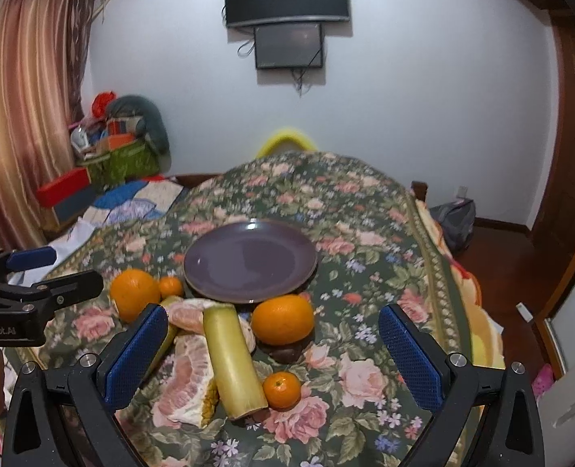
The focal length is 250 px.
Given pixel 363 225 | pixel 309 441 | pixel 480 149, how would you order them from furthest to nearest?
pixel 480 149 → pixel 363 225 → pixel 309 441

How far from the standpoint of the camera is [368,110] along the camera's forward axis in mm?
1317

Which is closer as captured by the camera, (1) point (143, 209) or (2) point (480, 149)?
(1) point (143, 209)

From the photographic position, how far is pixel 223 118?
1.47 meters

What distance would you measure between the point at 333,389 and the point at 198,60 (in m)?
1.77

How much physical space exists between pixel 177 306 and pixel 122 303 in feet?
0.23

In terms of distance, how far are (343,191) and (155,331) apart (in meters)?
0.57

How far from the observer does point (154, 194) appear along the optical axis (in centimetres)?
98.0

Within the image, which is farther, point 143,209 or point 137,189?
point 137,189

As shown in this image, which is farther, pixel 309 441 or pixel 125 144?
pixel 125 144

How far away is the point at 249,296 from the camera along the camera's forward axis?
296 millimetres

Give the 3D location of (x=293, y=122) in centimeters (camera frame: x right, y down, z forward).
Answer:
(4.4, -67.8, 143.4)

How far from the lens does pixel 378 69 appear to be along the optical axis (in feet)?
3.83

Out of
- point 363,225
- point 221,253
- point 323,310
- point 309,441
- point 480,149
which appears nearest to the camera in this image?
point 309,441

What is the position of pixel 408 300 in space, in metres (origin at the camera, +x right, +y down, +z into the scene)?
(0.169, 0.091, 0.310)

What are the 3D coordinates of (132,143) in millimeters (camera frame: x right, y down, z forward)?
(-1034, -619, 1376)

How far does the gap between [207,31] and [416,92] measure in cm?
135.2

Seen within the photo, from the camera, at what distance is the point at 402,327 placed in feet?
0.30

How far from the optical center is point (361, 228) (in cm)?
46.4

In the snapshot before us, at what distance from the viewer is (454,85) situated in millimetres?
1092

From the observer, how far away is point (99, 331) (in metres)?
0.22

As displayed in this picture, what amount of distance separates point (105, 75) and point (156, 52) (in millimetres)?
560

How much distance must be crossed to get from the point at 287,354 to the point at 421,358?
0.564 ft
